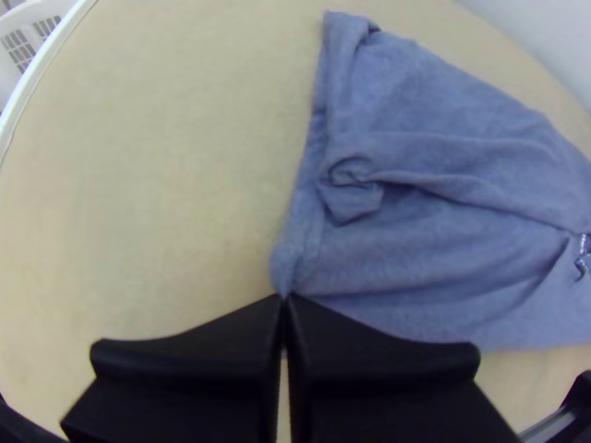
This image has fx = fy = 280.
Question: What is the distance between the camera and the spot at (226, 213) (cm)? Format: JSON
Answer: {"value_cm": 16.5}

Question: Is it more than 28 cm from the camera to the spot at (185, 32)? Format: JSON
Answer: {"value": false}

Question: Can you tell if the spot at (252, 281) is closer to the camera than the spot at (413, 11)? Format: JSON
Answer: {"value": true}

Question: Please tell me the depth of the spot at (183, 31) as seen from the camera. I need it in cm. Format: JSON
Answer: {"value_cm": 18.8}

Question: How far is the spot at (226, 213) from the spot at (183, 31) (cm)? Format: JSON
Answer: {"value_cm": 16.9}

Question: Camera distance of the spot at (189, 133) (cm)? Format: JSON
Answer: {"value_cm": 17.1}

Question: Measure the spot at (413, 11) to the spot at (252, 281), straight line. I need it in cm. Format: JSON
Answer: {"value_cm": 34.3}

